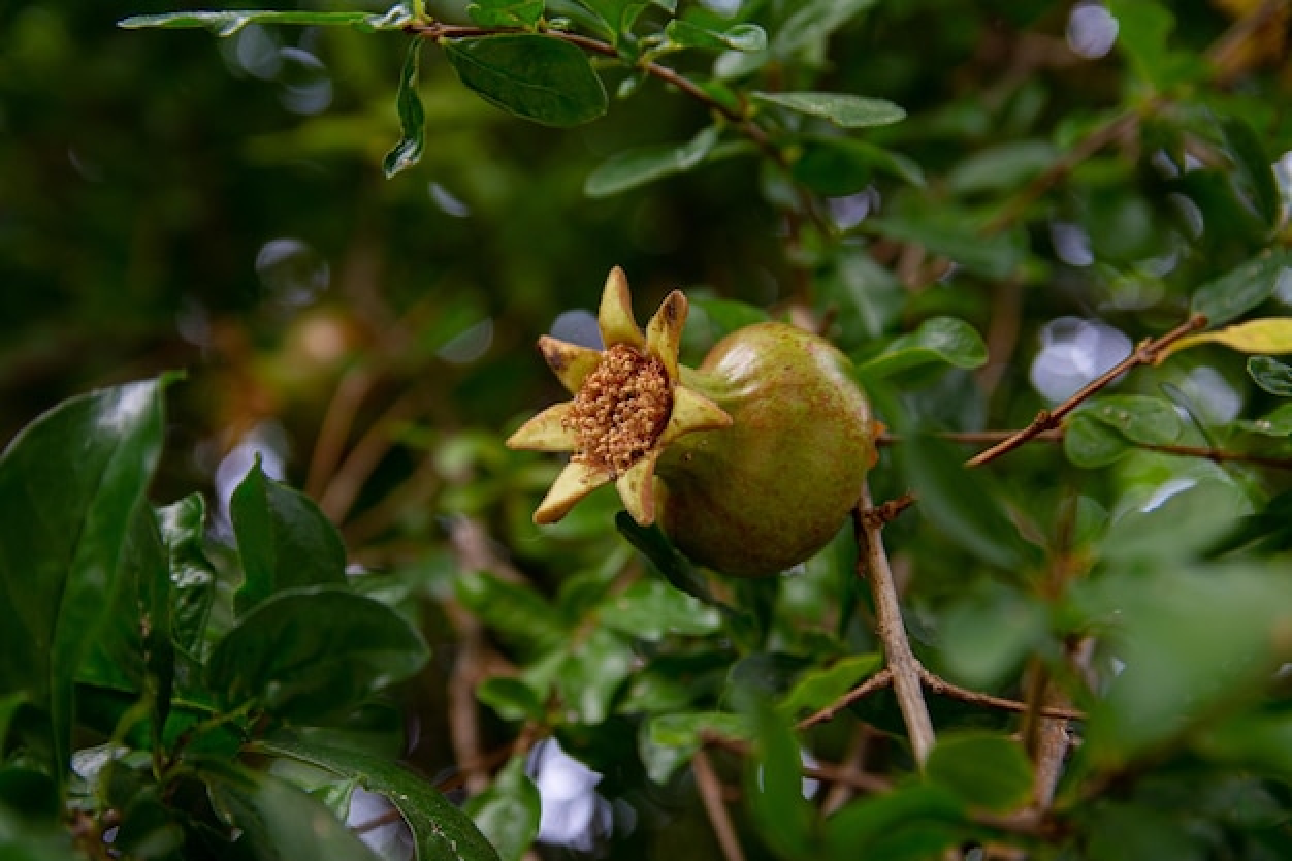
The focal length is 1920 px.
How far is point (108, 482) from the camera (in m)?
0.330
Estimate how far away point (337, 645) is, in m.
0.360
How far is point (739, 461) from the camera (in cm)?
37.8
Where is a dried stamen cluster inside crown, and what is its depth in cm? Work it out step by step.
Location: (620, 409)
Edge pixels: (595, 465), (642, 356)
Span in pixels = √((642 − 595)² + (465 − 356)²) = 119 px
Real span ≈ 2.4 cm
Depth = focal length × real span ÷ span in pixels = 1920 × 2.4 ÷ 119 = 38.7 cm
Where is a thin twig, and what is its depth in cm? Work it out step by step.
Location: (607, 50)
Edge pixels: (409, 25), (785, 157)
Span in pixels = √((785 − 409)² + (157 − 25)²) = 398 px
Real span ≈ 8.2 cm
Depth = focal length × real span ÷ span in pixels = 1920 × 8.2 ÷ 398 = 39.6 cm
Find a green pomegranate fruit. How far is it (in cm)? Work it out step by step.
Location: (711, 434)
Edge pixels: (550, 364), (863, 480)
Span in pixels = √((863 − 550)² + (480 − 364)²) = 334 px
Real span ≈ 6.6 cm
Depth = focal length × real span ÷ span in pixels = 1920 × 6.6 ÷ 334 = 37.9 cm
